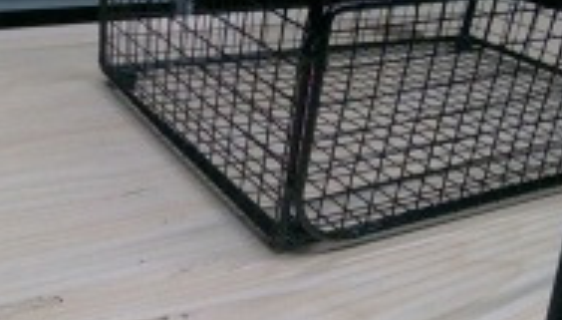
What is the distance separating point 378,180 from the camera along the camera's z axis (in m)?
0.321

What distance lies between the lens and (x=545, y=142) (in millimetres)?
400

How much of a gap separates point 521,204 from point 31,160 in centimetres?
23.4

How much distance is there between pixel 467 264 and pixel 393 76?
0.744ft

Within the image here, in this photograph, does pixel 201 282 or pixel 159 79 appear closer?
pixel 201 282

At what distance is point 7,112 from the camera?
0.343 m

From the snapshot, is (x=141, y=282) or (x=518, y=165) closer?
(x=141, y=282)

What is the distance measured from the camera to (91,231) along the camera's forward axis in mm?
254

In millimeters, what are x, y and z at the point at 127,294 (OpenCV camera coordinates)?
(-55, 48, 223)

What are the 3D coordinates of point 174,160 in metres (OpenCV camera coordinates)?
(-0.053, 0.000, 0.319)

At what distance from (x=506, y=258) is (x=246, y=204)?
4.26 inches

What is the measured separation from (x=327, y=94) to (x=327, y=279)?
19.5 centimetres

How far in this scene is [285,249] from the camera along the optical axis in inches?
10.35

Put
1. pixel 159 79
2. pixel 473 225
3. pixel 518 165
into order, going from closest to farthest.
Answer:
1. pixel 473 225
2. pixel 518 165
3. pixel 159 79

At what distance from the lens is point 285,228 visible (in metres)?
0.255

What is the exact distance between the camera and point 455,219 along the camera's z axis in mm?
306

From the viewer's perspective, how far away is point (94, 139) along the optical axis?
0.327 m

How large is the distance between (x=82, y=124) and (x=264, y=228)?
0.447ft

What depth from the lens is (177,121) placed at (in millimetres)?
358

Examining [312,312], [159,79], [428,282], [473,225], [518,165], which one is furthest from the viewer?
[159,79]

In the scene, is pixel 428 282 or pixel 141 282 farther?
pixel 428 282

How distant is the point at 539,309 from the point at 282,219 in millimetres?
98

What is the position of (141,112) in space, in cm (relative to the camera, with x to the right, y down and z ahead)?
(-7.8, -2.7, 35.4)
